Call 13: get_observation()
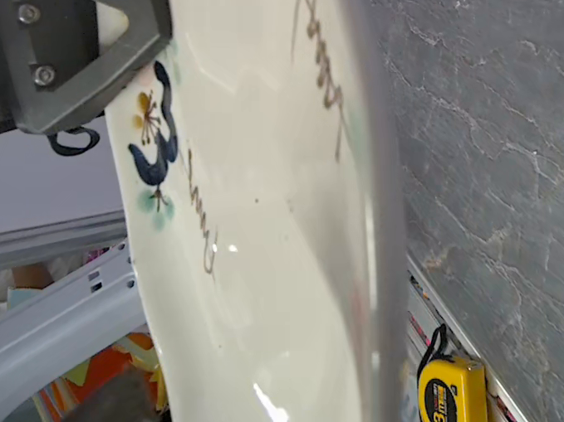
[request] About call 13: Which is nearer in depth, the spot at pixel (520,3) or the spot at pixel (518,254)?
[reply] the spot at pixel (520,3)
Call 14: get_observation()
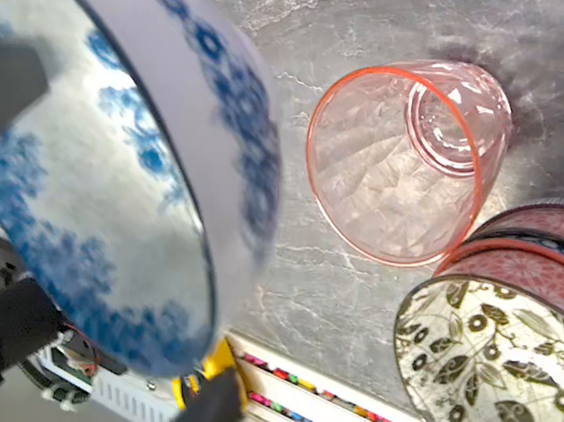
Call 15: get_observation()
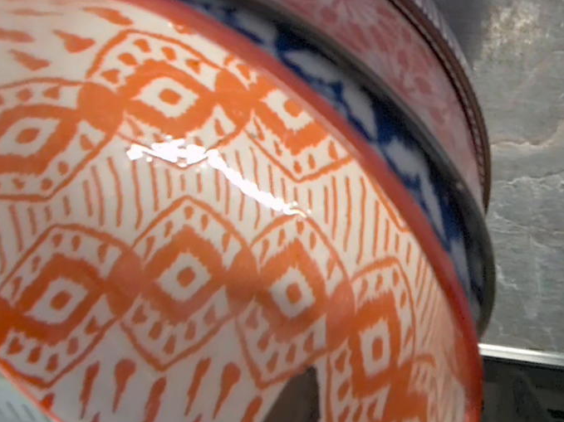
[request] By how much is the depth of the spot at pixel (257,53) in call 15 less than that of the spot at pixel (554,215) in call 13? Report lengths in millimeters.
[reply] 248 millimeters
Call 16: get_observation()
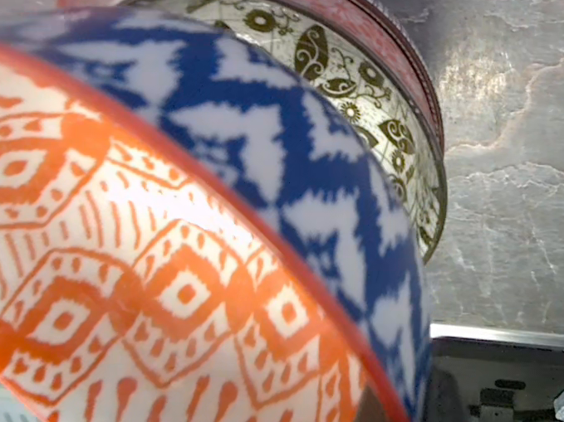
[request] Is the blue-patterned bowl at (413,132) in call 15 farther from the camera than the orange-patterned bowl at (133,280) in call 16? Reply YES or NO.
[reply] NO
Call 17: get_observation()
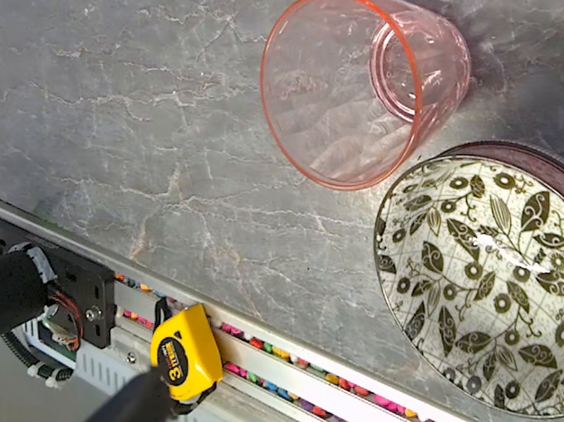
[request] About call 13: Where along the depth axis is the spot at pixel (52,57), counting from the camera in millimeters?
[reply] 221 millimeters
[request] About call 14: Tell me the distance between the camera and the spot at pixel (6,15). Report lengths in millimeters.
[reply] 174 millimeters
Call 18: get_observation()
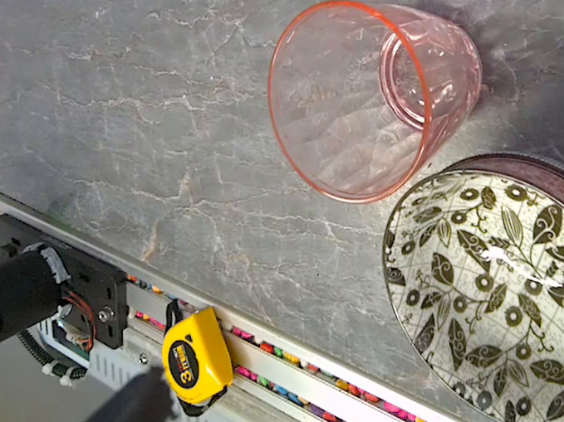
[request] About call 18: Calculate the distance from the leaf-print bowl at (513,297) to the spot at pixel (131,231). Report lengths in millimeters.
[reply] 351 millimeters
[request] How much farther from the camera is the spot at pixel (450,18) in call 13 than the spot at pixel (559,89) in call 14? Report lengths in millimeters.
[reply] 104 millimeters
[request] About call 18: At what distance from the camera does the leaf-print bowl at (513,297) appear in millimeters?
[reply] 279 millimeters
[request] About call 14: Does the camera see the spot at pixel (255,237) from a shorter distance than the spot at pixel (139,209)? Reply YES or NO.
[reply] YES
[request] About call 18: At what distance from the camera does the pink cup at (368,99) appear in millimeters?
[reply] 318 millimeters
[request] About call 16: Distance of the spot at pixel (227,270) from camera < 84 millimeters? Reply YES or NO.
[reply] NO
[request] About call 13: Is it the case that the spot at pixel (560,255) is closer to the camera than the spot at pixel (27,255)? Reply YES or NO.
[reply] YES
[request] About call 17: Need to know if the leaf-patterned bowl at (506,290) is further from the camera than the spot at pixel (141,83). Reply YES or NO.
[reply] NO
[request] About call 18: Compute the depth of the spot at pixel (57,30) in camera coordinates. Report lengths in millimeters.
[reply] 526 millimeters
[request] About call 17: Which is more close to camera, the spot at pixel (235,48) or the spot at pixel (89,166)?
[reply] the spot at pixel (235,48)
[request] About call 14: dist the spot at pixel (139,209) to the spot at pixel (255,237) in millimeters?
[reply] 82 millimeters
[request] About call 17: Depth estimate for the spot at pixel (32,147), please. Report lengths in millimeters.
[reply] 586 millimeters
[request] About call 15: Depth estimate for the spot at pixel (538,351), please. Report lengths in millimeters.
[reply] 231 millimeters
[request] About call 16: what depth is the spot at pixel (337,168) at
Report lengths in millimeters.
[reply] 79 millimeters
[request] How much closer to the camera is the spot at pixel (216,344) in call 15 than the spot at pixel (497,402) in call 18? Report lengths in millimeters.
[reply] 102 millimeters
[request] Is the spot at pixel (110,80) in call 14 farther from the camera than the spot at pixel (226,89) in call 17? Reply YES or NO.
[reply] NO
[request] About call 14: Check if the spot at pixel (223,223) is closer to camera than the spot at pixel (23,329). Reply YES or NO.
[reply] YES
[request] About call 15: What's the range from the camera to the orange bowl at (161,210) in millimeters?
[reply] 160 millimeters
